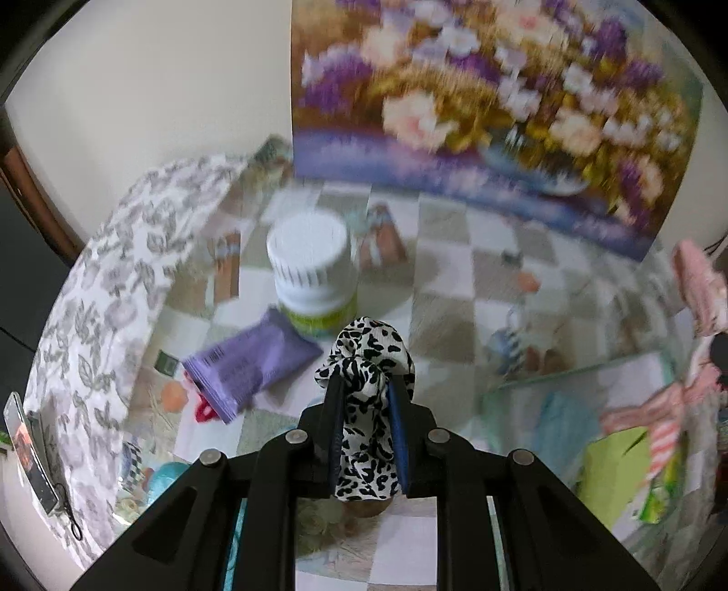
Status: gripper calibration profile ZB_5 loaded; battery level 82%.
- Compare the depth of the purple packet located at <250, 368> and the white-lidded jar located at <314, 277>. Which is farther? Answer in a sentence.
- The purple packet is further away.
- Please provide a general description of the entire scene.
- A black gripper is positioned over a table covered with a patterned cloth, with a gathered black-and-white spotted fabric item between its jaws. A purple packet and a white container with a green lower band lie nearby, while an open container on the right holds several colourful items. A colourful floral picture stands behind the table.
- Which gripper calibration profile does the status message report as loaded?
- ZB_5
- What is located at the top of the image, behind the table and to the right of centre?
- A picture of flowers
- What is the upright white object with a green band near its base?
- It is a small lidded jar.
